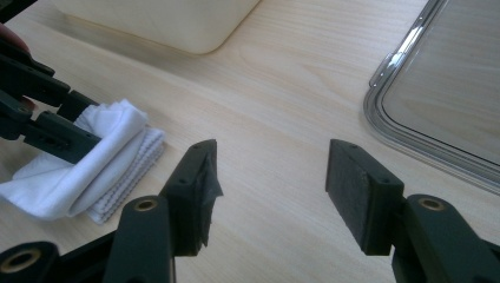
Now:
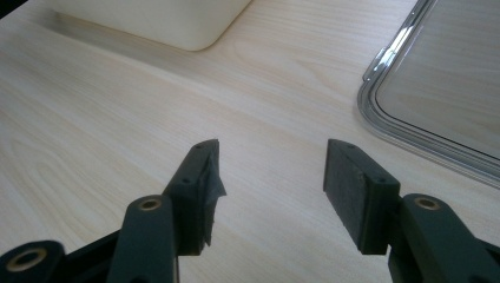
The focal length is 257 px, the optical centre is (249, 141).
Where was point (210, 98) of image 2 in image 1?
[216, 102]
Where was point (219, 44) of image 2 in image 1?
[225, 47]
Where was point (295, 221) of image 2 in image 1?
[300, 227]
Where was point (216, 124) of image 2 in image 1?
[221, 128]
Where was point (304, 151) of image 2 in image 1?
[310, 157]
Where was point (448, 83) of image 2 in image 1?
[456, 89]
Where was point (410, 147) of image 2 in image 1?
[417, 155]
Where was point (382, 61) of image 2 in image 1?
[389, 67]
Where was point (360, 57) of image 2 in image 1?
[366, 62]
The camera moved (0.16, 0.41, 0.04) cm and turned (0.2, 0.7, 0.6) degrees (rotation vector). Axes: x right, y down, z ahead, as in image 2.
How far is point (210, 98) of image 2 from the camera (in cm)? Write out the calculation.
Match in image 1: (216, 102)
Lens distortion: small
Corrected for the turn = (216, 102) rotated by (-0.2, -0.7, -0.6) degrees = (212, 103)
Parallax in y = 103 − 98 = 5 px, too small to triangulate
Estimated depth ≈ 22.2 cm
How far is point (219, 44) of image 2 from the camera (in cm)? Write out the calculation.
Match in image 1: (225, 47)
Lens distortion: small
Corrected for the turn = (225, 47) rotated by (-0.2, -0.7, -0.6) degrees = (221, 48)
Parallax in y = 48 − 44 = 4 px, too small to triangulate
Estimated depth ≈ 25.5 cm
